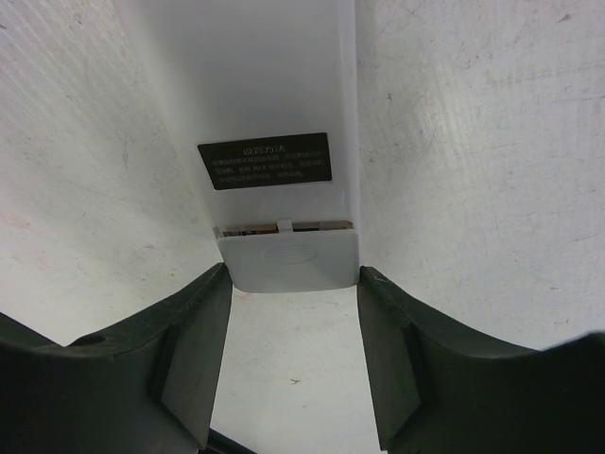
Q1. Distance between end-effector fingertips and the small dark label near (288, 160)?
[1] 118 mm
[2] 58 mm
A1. 2

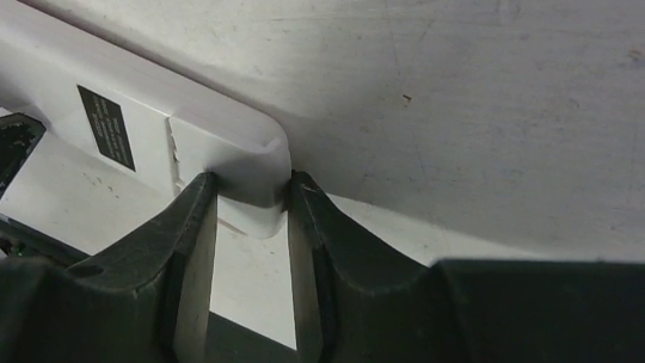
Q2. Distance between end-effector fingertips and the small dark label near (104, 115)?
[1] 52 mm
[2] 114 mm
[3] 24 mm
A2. 1

